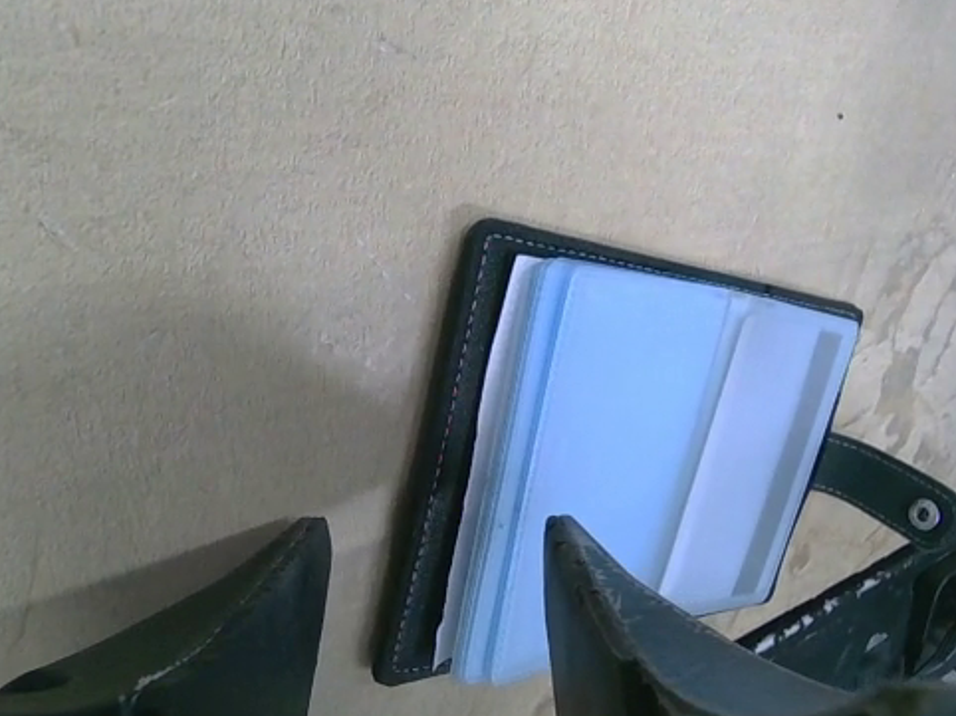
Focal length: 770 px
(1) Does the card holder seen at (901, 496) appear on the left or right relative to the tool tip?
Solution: right
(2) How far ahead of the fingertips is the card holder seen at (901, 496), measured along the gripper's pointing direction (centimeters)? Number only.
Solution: 5.9
